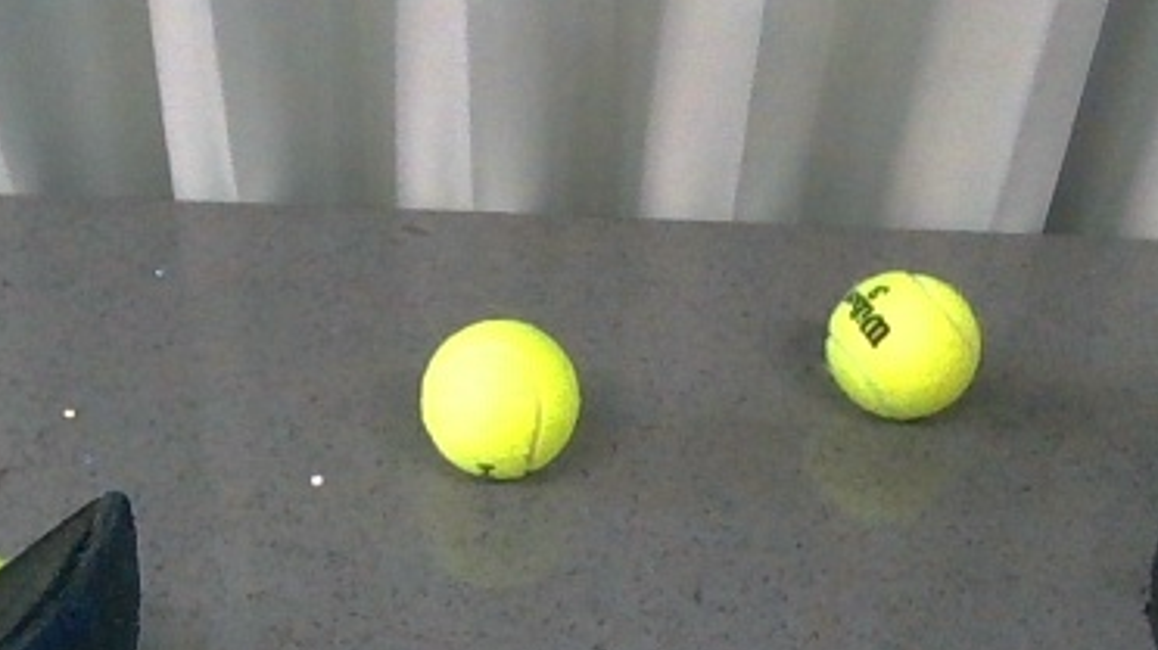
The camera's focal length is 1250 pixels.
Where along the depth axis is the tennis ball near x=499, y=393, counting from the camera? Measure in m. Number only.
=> 0.507
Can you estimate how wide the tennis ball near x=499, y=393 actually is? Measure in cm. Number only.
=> 6.5
